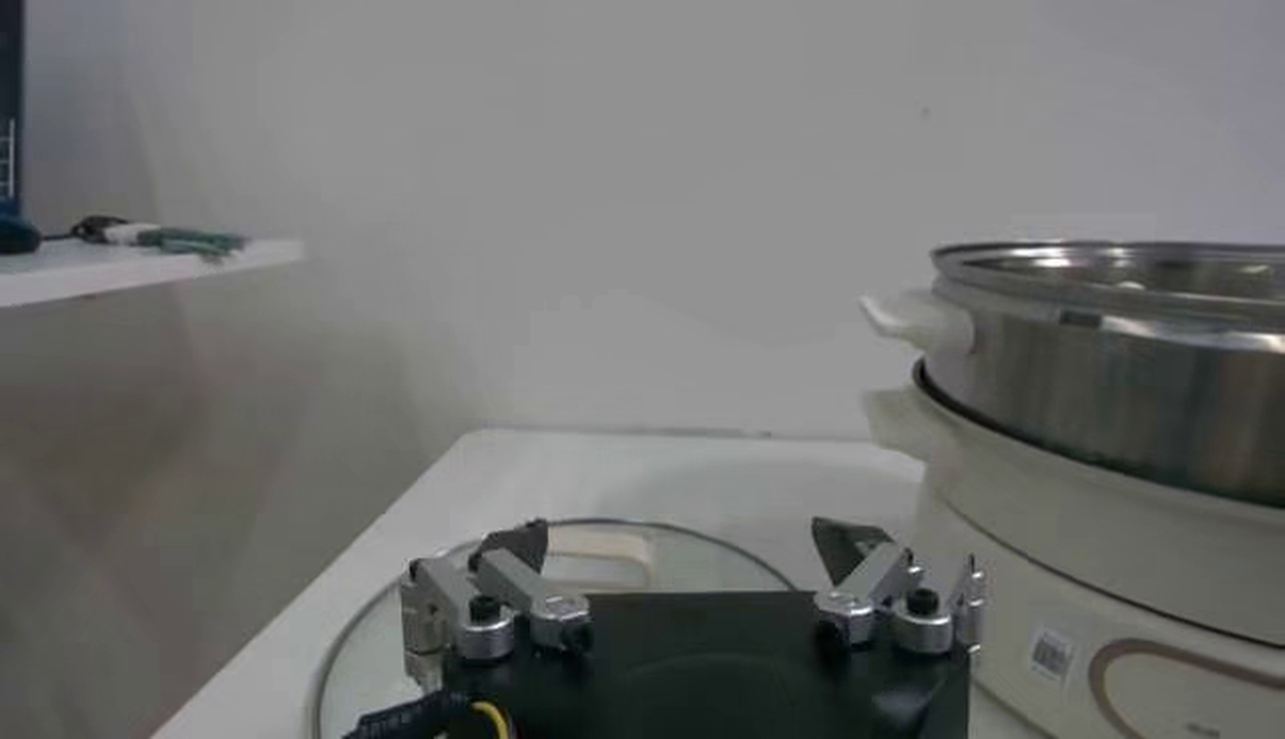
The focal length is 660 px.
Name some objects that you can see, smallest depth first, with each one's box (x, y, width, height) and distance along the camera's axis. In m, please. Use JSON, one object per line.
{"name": "stainless steel steamer pot", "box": [863, 241, 422, 265], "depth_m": 0.243}
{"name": "white electric cooker", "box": [863, 243, 422, 496], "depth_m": 0.265}
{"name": "white shelf", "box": [0, 239, 303, 68], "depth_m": 0.399}
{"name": "black computer mouse", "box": [0, 215, 42, 40], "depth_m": 0.460}

